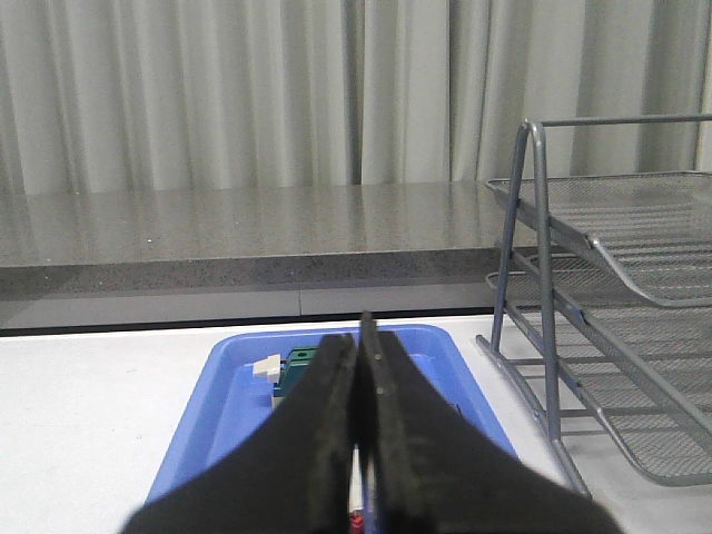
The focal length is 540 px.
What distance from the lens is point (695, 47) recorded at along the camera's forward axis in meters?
1.252

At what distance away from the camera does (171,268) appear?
70.7cm

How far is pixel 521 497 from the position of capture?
0.061 meters

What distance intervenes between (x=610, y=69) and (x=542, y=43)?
171 millimetres

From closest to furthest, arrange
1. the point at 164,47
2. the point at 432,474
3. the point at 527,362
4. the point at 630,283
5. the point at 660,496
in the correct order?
the point at 432,474 → the point at 630,283 → the point at 660,496 → the point at 527,362 → the point at 164,47

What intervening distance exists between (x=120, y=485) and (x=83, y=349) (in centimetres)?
29.2

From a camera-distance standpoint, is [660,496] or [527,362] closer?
[660,496]

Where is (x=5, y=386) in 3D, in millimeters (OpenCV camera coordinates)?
(-380, 156, 593)

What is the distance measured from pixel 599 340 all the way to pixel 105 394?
477 mm

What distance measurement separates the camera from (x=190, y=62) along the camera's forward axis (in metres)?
1.283

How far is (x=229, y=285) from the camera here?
2.363ft

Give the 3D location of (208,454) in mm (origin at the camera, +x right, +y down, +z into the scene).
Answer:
(-124, 177, 458)

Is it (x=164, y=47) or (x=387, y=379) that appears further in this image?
(x=164, y=47)

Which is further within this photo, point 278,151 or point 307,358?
point 278,151

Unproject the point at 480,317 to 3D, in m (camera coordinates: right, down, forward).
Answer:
(0.165, 0.101, 0.732)

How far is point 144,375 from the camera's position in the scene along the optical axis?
60.8cm

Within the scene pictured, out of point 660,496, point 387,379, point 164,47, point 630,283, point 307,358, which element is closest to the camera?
point 387,379

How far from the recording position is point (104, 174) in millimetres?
1309

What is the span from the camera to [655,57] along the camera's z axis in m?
1.279

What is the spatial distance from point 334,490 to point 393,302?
2.199 ft

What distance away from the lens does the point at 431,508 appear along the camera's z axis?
0.059m

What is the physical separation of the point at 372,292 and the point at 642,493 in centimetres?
39.7

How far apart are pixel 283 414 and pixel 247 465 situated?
1.5 centimetres
